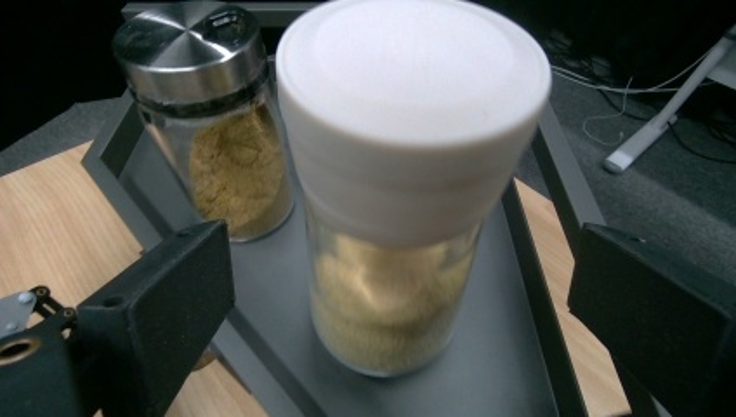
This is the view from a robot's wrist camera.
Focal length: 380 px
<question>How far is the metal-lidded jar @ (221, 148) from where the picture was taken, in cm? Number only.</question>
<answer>18.9</answer>
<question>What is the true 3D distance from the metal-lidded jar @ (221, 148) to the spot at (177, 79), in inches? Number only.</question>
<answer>1.5</answer>
